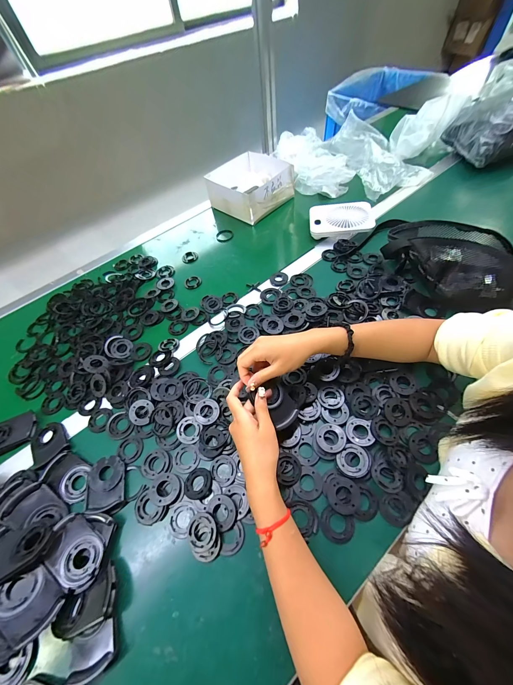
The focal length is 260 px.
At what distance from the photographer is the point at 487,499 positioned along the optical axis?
23.7 centimetres

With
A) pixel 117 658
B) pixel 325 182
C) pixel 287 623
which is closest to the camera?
pixel 287 623

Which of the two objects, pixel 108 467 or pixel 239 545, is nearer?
pixel 239 545

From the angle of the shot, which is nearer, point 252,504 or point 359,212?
point 252,504

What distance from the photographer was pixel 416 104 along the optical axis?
1.248m

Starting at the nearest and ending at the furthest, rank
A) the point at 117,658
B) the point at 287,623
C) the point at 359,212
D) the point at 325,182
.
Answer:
the point at 287,623
the point at 117,658
the point at 359,212
the point at 325,182

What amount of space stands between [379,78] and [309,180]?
1.432m

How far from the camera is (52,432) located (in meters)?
0.469

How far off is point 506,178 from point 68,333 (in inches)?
50.15

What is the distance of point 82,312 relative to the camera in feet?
2.071

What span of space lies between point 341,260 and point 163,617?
0.713 m

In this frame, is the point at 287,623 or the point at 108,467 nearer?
the point at 287,623

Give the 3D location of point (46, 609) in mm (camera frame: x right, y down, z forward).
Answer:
(-259, 329, 318)

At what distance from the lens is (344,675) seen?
248 millimetres

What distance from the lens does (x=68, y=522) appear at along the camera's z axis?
1.193 feet

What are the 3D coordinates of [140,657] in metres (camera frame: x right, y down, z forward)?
(-0.138, 0.373, 0.305)

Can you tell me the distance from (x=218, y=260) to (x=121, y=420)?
1.516 feet

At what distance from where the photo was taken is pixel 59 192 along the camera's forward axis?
1380 millimetres

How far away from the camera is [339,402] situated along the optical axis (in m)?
0.436

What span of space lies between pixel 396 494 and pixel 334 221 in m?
0.631

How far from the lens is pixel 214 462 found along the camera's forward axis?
0.413 meters

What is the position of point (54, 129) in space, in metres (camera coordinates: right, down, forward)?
(-0.944, -0.995, 1.204)

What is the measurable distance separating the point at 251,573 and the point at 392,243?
626mm
